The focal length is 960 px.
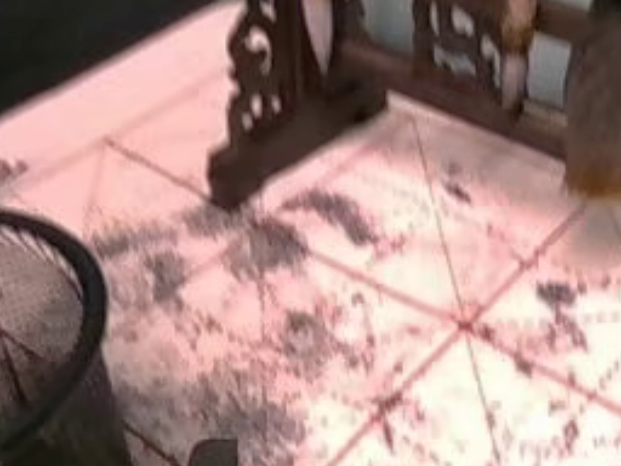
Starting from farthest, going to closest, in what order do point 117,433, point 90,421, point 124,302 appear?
1. point 124,302
2. point 117,433
3. point 90,421

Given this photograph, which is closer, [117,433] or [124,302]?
[117,433]

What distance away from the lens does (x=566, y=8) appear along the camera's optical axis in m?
0.292

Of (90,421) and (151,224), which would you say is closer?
(90,421)

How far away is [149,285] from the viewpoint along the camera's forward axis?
0.366 metres

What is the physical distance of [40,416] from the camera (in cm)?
19.4

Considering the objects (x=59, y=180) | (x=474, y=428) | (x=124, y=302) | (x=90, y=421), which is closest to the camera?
(x=90, y=421)

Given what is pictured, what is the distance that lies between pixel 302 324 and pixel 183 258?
6.1cm

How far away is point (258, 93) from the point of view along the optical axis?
0.386 meters

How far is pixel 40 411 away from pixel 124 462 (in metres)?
0.067

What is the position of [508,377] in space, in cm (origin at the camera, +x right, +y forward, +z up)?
(6.6, 31.5, -4.7)

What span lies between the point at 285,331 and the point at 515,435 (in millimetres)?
89

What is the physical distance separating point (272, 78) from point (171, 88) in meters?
0.105

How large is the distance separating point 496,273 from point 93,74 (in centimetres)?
24.5

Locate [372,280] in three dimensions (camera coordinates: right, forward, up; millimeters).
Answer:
(24, 358, -17)

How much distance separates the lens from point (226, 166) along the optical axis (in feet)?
1.268

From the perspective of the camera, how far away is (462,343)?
1.078 ft

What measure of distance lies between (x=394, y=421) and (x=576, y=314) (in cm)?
7.9

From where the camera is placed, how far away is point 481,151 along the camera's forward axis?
0.413m

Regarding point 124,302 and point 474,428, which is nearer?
point 474,428

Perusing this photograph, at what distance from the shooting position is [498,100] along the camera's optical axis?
0.332 meters

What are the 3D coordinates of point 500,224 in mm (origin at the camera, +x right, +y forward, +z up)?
(76, 375, 4)

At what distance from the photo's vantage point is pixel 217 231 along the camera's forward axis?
1.271ft
